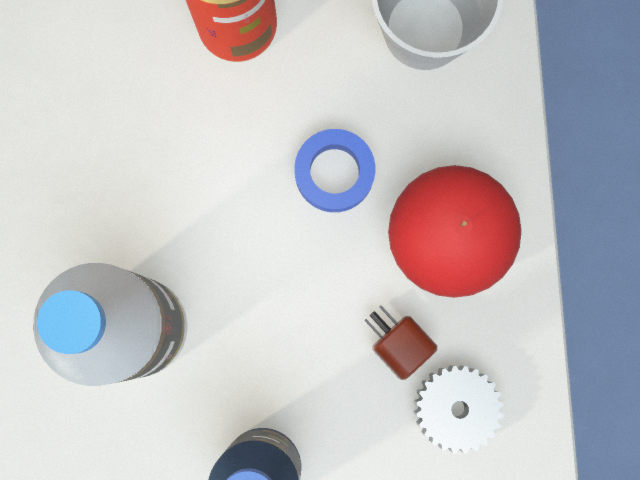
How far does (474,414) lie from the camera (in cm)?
68.7

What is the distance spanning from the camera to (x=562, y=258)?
1.43m

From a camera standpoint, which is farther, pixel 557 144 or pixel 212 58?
pixel 557 144

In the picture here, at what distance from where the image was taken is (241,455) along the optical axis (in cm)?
59.1

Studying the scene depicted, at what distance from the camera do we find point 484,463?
0.71 metres

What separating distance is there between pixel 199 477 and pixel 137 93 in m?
0.26

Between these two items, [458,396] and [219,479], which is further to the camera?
[458,396]

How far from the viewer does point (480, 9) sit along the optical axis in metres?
0.69

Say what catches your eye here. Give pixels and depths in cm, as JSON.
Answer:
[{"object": "gear", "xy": [473, 414], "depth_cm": 68.7}]

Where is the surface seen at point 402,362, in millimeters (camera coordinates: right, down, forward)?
(51, 75, 676)

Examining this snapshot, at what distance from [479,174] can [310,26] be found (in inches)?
6.31

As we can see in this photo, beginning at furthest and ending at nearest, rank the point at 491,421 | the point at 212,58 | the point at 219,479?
the point at 212,58 → the point at 491,421 → the point at 219,479

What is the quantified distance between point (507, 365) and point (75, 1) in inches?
14.73

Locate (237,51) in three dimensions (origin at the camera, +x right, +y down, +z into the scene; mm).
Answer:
(-53, -120, 701)

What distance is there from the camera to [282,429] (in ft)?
2.33

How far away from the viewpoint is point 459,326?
2.347ft

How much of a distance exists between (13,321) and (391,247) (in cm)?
25.1

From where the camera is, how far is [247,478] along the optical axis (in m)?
0.56
